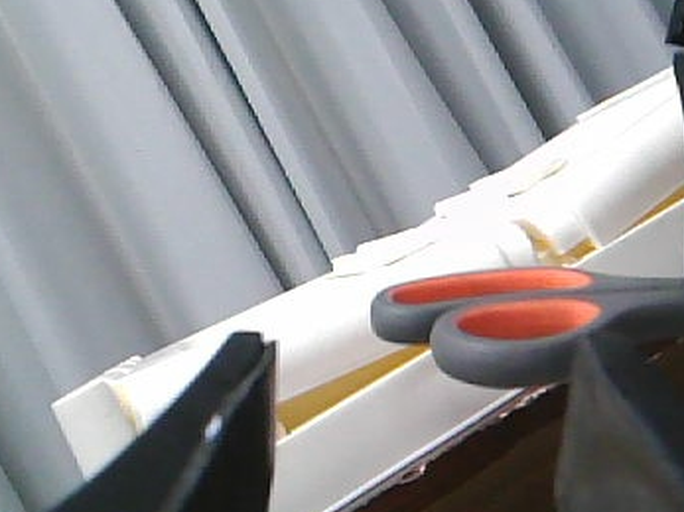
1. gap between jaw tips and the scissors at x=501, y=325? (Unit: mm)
114
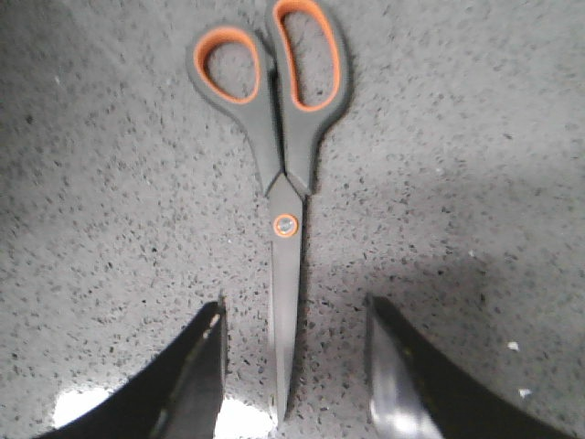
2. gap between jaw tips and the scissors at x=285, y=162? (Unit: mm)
105
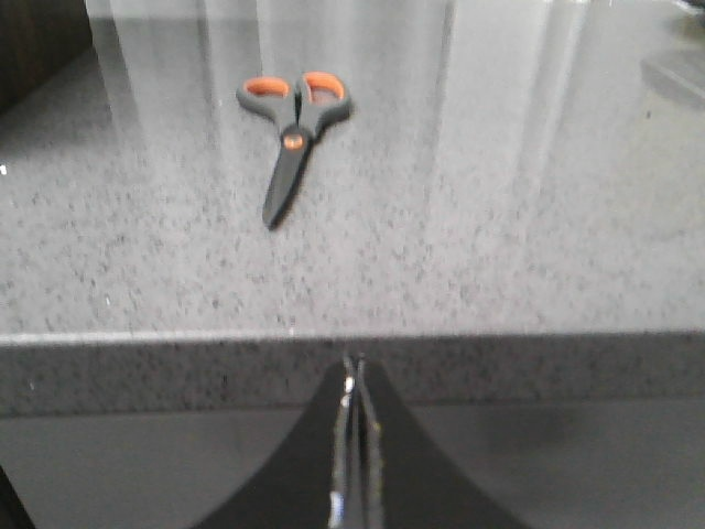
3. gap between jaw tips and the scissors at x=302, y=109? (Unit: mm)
268
